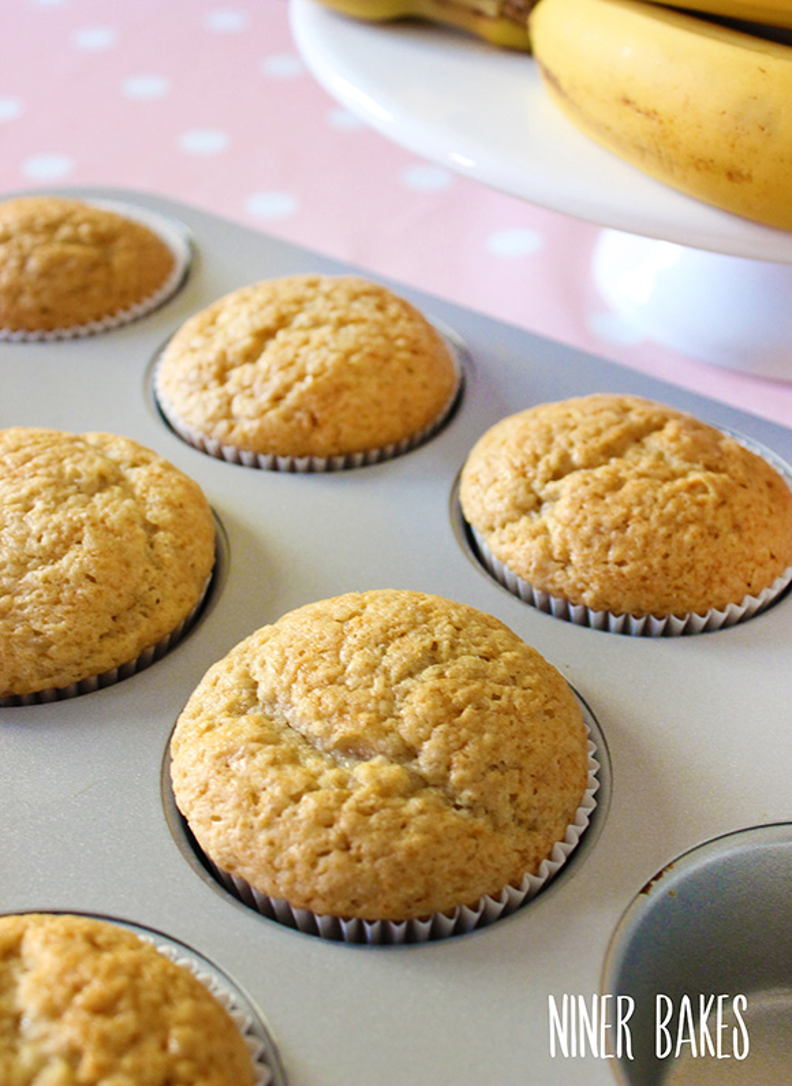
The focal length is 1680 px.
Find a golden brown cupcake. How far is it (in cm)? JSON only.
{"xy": [380, 758], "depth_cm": 27.6}
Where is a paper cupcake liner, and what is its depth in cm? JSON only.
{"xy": [434, 921], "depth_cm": 26.8}
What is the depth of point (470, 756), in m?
0.276
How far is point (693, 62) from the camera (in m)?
0.313
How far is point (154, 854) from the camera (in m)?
0.276
